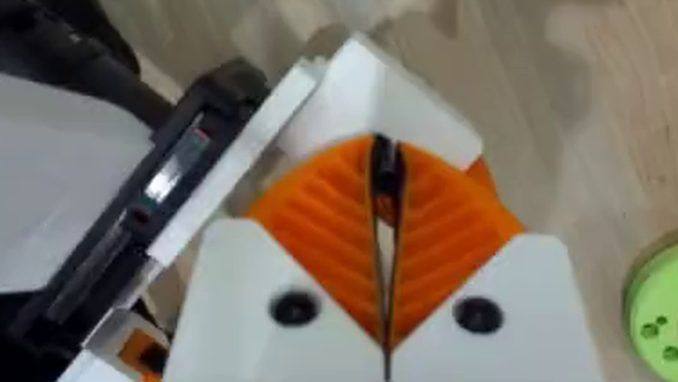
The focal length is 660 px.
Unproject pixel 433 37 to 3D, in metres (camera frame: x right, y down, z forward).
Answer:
(0.052, -0.085, 0.356)

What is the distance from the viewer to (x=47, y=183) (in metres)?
0.19

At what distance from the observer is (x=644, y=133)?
0.36m

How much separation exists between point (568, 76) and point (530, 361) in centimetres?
27.1

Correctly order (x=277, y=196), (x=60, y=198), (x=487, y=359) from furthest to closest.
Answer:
(x=60, y=198) → (x=277, y=196) → (x=487, y=359)

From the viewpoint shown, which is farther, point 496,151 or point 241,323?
point 496,151

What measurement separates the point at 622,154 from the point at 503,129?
0.07 meters

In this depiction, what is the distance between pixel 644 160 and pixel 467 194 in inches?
9.13

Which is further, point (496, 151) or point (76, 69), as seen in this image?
point (496, 151)

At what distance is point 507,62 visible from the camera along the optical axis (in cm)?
35.5

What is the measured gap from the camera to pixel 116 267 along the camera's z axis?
8.45 inches

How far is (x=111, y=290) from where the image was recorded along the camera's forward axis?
0.22 m

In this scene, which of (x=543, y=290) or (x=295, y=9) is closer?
(x=543, y=290)

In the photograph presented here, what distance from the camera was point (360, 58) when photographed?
0.19 meters

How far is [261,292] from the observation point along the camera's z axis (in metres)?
0.14

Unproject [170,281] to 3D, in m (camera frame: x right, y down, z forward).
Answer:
(-0.108, 0.058, 0.438)

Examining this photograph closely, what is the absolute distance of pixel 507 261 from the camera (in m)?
0.15

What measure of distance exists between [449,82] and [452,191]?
0.20 m

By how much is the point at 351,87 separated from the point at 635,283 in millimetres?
262

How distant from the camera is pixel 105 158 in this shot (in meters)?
0.20

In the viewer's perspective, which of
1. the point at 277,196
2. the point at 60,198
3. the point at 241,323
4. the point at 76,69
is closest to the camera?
the point at 241,323

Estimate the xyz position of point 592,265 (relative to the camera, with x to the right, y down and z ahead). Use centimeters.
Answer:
(15.0, 4.4, 38.8)

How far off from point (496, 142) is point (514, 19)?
0.07m
